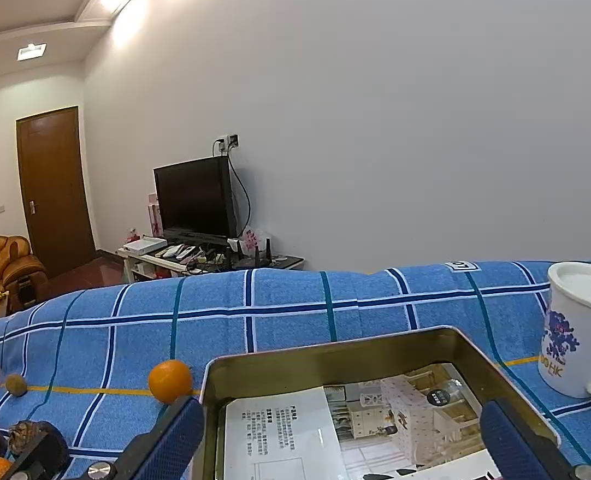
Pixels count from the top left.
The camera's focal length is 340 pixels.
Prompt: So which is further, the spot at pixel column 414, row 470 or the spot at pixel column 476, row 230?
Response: The spot at pixel column 476, row 230

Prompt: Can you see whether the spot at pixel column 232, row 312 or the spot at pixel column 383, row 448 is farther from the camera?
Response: The spot at pixel column 232, row 312

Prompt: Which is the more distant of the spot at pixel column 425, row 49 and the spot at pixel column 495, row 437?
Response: The spot at pixel column 425, row 49

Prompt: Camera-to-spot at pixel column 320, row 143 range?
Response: 1450 mm

